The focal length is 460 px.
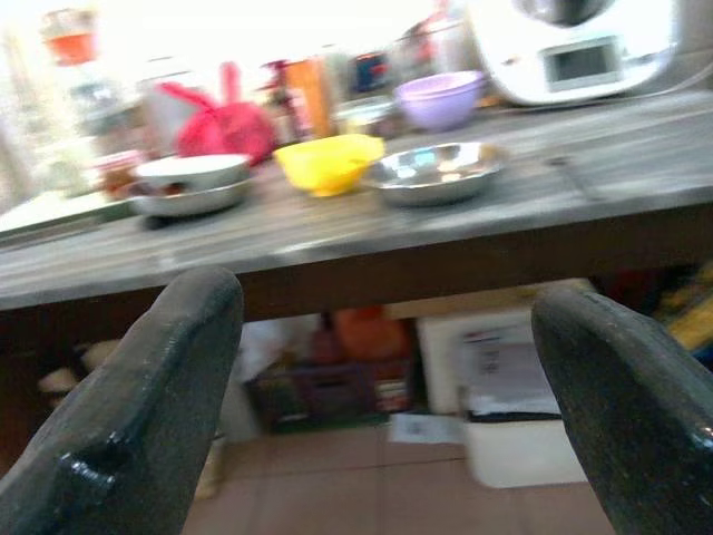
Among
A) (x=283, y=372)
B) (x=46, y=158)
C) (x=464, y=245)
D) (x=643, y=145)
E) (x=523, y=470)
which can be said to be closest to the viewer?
(x=464, y=245)

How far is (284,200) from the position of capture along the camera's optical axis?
580 mm

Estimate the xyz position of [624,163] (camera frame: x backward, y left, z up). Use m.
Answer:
(-0.468, -0.274, 0.106)

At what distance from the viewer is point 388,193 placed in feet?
1.480

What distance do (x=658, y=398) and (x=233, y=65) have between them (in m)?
0.940

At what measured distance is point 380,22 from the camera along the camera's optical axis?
961 mm

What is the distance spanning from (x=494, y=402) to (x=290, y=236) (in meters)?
0.553

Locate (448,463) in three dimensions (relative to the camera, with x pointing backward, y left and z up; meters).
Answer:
(-1.004, -0.194, -0.444)

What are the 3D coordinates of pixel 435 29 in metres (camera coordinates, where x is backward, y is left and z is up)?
(-0.893, -0.146, 0.468)

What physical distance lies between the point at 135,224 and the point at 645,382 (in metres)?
0.657

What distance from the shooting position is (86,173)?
2.448 ft

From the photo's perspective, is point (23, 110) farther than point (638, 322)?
Yes

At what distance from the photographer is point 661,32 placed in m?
0.704

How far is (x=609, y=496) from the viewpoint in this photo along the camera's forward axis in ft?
0.244

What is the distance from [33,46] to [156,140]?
1.025ft

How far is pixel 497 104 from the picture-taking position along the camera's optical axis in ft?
2.823

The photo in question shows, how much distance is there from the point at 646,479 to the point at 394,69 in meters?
1.003

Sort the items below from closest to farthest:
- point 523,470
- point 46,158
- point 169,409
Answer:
point 169,409
point 46,158
point 523,470

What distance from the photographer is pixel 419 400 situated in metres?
1.152

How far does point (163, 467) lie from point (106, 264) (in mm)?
496

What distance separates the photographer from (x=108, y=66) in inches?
39.65

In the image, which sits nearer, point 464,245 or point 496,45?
point 464,245

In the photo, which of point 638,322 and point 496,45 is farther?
point 496,45
